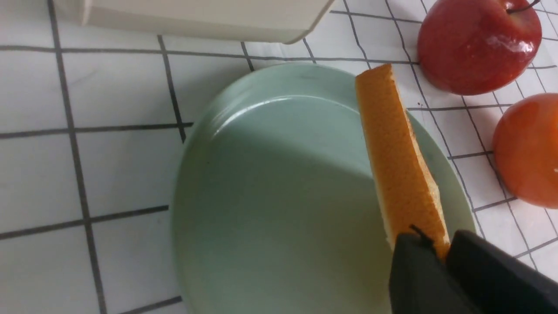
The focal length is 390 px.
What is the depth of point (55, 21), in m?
0.20
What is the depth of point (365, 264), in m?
0.22
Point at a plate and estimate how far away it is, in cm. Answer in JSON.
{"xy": [281, 249], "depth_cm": 20.3}
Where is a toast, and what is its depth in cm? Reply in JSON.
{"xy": [407, 191], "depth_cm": 11.8}
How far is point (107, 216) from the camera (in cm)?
17.4
